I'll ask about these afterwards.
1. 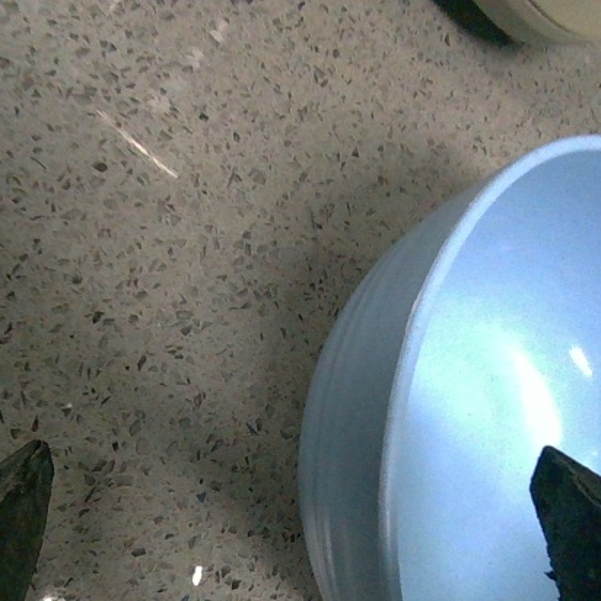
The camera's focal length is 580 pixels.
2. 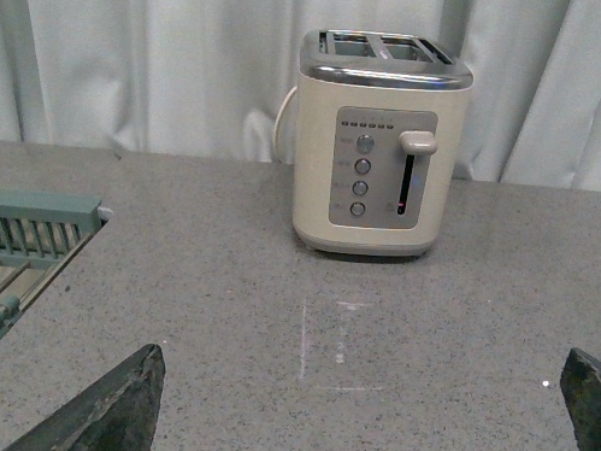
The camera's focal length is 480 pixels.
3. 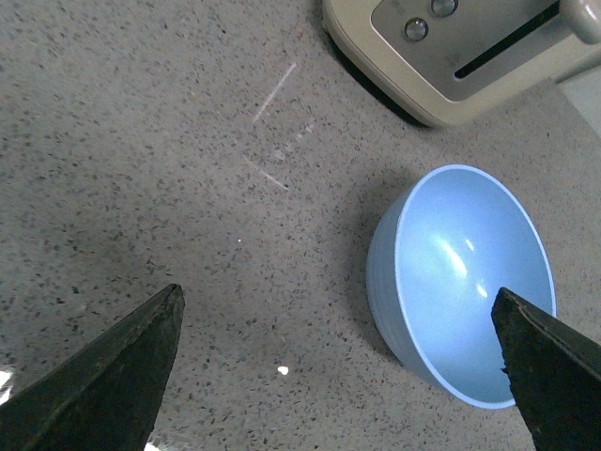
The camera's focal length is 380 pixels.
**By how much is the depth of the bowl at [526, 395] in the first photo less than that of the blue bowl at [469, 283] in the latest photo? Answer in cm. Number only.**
9.3

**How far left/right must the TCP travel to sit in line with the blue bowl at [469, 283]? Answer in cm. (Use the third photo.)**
right by 11.3

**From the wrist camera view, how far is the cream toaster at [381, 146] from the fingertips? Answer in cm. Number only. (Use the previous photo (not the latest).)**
34.7

